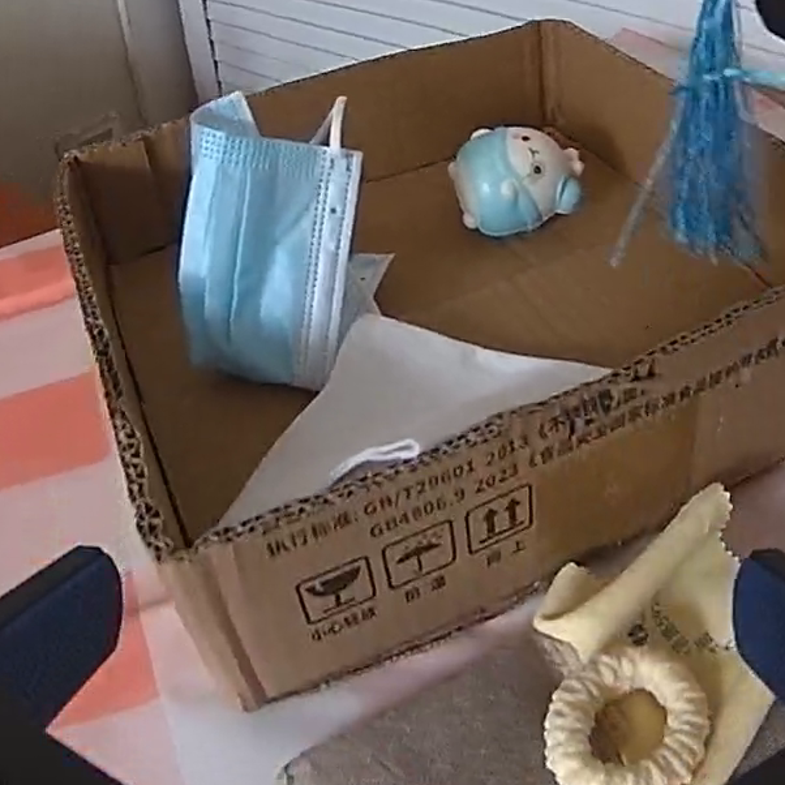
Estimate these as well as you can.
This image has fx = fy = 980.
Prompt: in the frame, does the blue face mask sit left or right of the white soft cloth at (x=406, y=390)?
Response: Left.

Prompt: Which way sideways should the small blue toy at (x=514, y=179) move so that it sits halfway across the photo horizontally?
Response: Left.

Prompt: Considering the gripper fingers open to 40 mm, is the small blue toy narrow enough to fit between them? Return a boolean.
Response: False

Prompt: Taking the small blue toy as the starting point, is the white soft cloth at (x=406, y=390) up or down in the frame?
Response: Down.

